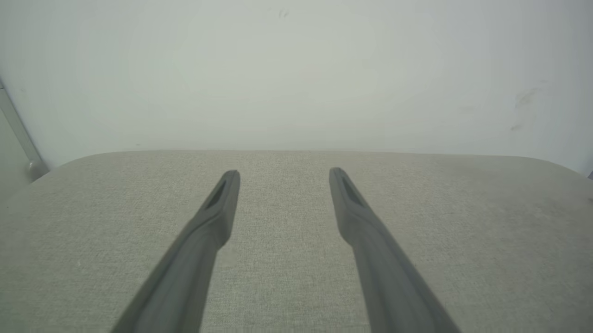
Query: Depth estimate for the point at [90, 236], please. (Unit: millimeters) No need to be exact. Just the number.
Result: 241
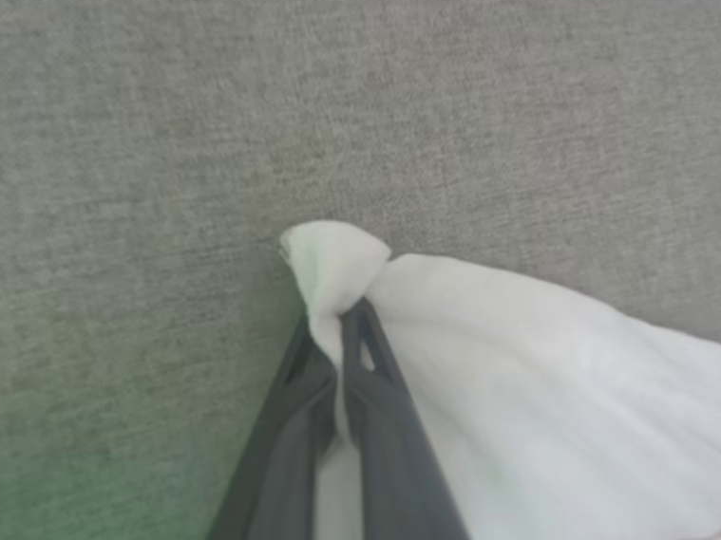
Query: Depth estimate for the point at [187, 300], please. (Unit: millimeters) No need to be exact. Just the number.
Result: 95
